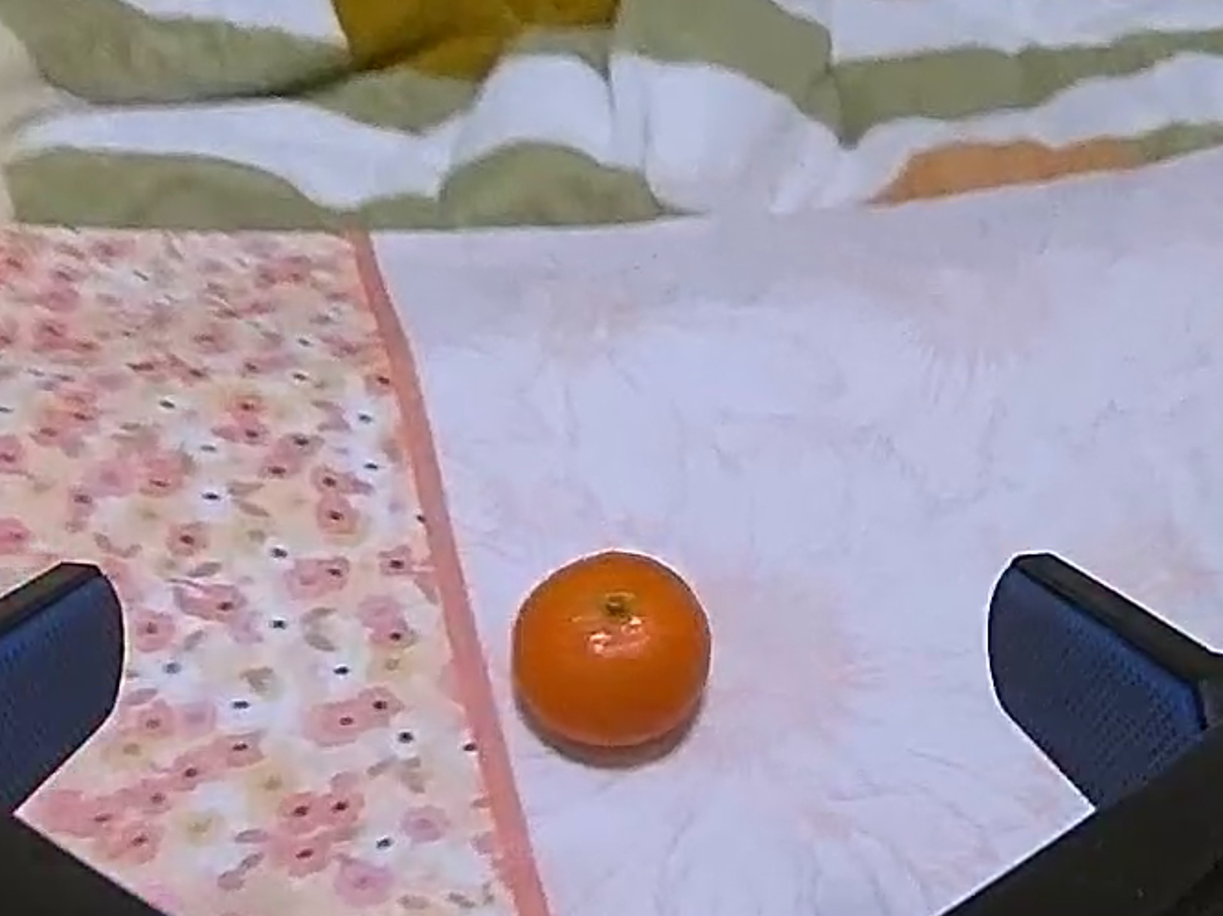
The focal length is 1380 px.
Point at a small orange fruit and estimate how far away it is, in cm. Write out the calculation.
Location: (606, 645)
Edge pixels: (610, 551), (610, 751)
Apparent size = 751 − 551 = 200 px
Actual size ≈ 3.8 cm
Depth = focal length × actual size / apparent size = 1380 × 3.8 / 200 = 26.2 cm
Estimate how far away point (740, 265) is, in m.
0.359
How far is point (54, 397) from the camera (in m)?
0.303
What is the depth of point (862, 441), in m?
0.313
